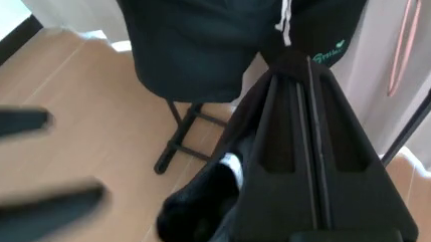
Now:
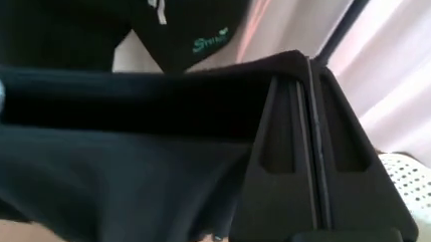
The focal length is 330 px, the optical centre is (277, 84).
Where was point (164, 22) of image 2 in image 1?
[289, 43]
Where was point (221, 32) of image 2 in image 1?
[338, 45]
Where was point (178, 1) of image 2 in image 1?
[301, 21]
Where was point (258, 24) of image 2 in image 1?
[373, 31]
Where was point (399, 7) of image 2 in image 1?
out of view
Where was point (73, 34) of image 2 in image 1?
[213, 64]
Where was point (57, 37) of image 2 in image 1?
[201, 68]
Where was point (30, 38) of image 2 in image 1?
[181, 72]
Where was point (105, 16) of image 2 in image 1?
[238, 45]
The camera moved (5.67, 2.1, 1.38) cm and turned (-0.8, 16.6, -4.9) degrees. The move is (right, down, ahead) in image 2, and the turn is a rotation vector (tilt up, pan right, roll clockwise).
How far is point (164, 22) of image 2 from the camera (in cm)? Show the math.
Same point in image 1: (289, 43)
Lens distortion: small
Without the rotation = (289, 43) rotated by (0.8, -16.6, 4.9) degrees = (195, 34)
Shift in x = 195 − 164 = 31 px
Pixels from centre = 195 − 277 = -82 px
Depth = (focal length × move right − pixels from centre × move ahead) / shift = (330 × 5.67 − (-82) × 1.38) / 31 = (1871.1 − (-113.16)) / 31 = 1984.26 / 31 = 64.0 cm
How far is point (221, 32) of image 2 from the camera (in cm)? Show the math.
Same point in image 1: (338, 45)
Lens distortion: small
Without the rotation = (338, 45) rotated by (0.8, -16.6, 4.9) degrees = (245, 42)
Shift in x = 245 − 221 = 24 px
Pixels from centre = 245 − 277 = -32 px
Depth = (focal length × move right − pixels from centre × move ahead) / shift = (330 × 5.67 − (-32) × 1.38) / 24 = (1871.1 − (-44.16)) / 24 = 1915.26 / 24 = 79.8 cm
